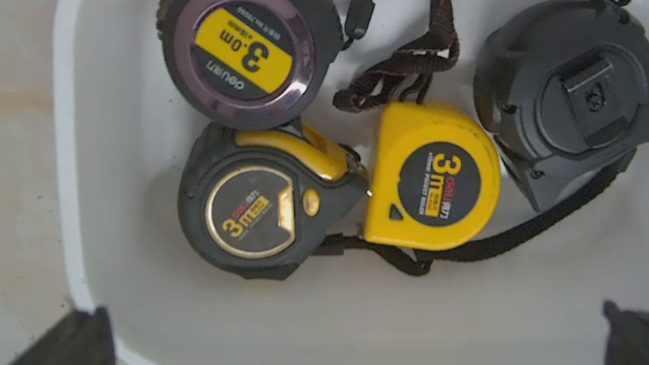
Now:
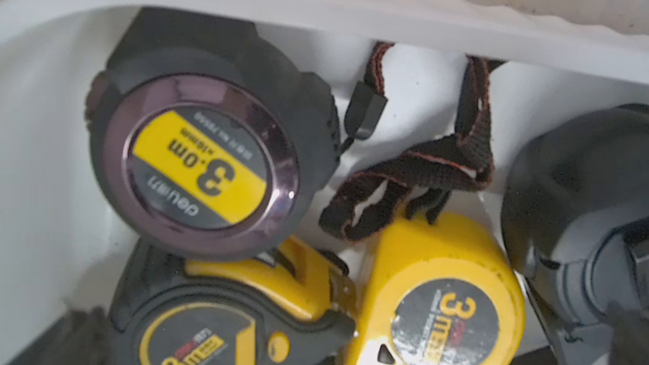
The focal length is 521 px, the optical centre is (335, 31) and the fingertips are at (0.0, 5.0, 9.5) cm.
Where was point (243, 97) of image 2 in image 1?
out of view
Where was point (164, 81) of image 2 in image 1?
out of view
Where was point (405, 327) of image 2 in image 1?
[408, 186]
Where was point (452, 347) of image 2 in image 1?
[447, 200]
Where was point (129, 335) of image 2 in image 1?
[196, 200]
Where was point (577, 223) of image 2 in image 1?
[523, 70]
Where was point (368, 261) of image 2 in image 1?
[374, 140]
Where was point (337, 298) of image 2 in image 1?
[353, 171]
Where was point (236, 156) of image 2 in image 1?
[268, 38]
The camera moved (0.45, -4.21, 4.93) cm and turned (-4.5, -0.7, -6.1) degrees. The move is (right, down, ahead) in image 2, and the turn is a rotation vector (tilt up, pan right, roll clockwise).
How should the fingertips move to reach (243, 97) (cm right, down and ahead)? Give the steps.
Match in image 1: out of view, so can't triangulate
Depth ~ 11.9 cm
Right of the camera = (x - centre x) * depth / focal length = (243 - 335) * 11.9 / 521 = -2.1 cm
Down from the camera = (y - centre y) * depth / focal length = (97 - 31) * 11.9 / 521 = 1.5 cm
Offset = (right, down, depth) - fingertips = (-2.1, 1.5, 11.9) - (0.0, 5.0, 9.5) = (-2.1, -3.5, 2.4) cm
If I closed now, would that point be between the fingertips? no
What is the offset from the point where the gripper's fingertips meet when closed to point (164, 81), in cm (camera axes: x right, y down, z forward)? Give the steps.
Match in image 1: out of view, so can't triangulate
Depth ~ 11.8 cm
Right of the camera = (x - centre x) * depth / focal length = (164 - 335) * 11.8 / 521 = -3.9 cm
Down from the camera = (y - centre y) * depth / focal length = (81 - 31) * 11.8 / 521 = 1.1 cm
Offset = (right, down, depth) - fingertips = (-3.9, 1.1, 11.8) - (0.0, 5.0, 9.5) = (-3.9, -3.9, 2.3) cm
If I closed now, would that point be between the fingertips? no
